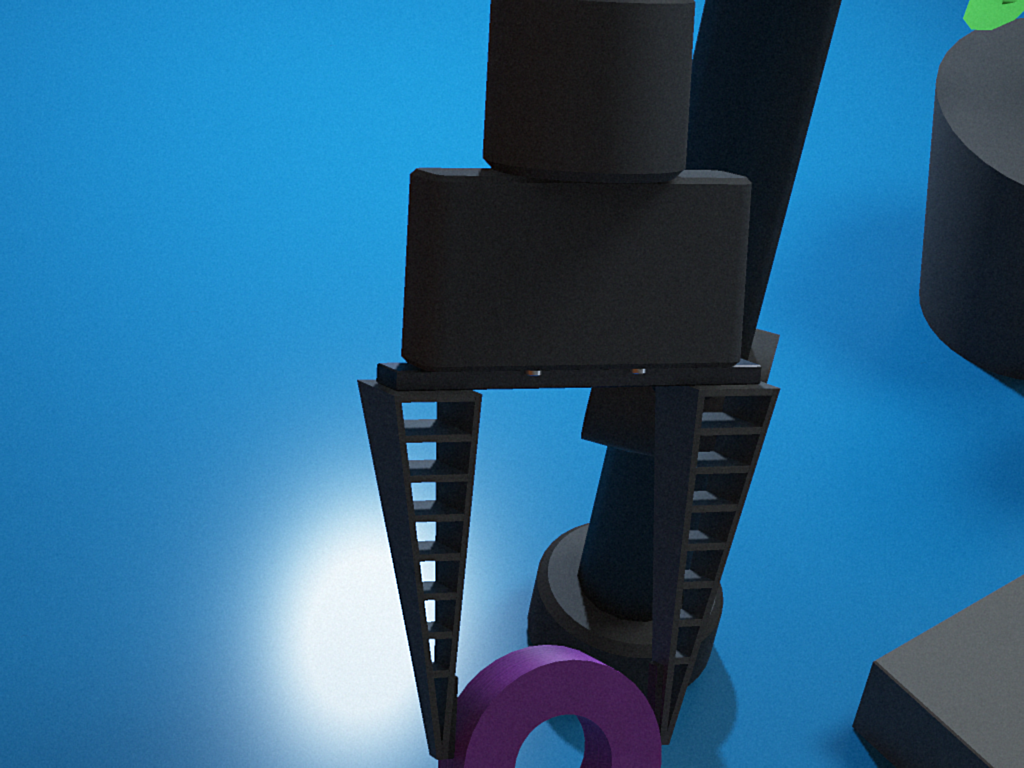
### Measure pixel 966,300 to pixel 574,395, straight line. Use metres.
Around 0.19 m

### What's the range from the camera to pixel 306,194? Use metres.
Around 1.70 m

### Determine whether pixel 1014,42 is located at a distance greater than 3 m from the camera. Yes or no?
No

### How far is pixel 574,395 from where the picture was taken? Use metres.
Around 1.63 m

